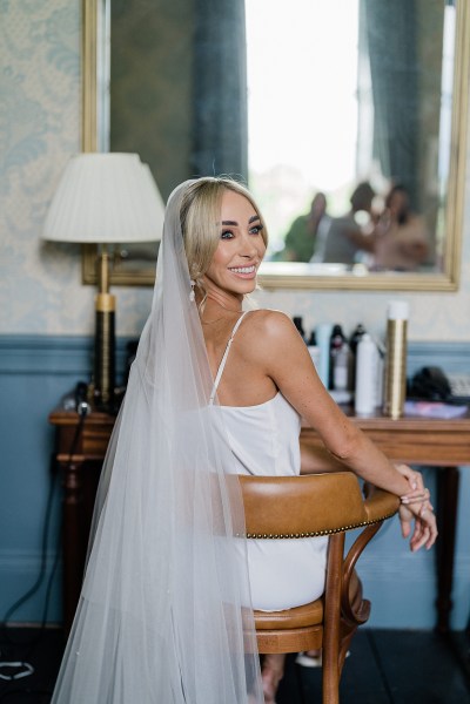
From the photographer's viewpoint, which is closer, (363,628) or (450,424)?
(450,424)

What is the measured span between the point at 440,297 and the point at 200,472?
1450 millimetres

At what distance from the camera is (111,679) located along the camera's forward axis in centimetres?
192

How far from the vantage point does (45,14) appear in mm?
2918

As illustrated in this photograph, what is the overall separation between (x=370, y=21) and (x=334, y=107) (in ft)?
0.95

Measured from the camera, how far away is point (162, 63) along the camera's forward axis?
2918mm

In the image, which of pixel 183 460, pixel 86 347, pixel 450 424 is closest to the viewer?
pixel 183 460

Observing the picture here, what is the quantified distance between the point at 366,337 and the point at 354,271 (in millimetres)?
343

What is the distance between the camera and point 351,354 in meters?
2.94

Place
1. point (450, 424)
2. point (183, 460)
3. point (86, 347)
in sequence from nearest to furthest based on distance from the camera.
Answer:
1. point (183, 460)
2. point (450, 424)
3. point (86, 347)

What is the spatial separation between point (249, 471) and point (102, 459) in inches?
31.3

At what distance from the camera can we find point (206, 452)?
1.90m

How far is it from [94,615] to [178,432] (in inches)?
17.1

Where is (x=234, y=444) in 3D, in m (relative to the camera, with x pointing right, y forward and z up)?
(0.00, 2.03, -0.21)

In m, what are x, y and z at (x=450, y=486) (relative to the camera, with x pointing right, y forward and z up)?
(0.73, 3.05, -0.46)

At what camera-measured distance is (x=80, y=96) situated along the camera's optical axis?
9.64 ft

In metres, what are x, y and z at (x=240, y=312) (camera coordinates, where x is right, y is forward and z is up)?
(0.01, 2.10, 0.09)

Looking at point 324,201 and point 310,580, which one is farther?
point 324,201

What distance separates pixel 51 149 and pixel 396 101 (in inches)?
44.9

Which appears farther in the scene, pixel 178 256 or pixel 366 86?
pixel 366 86

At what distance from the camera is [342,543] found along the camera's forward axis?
6.27 ft

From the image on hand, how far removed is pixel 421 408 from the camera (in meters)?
2.75

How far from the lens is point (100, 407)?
2.71m
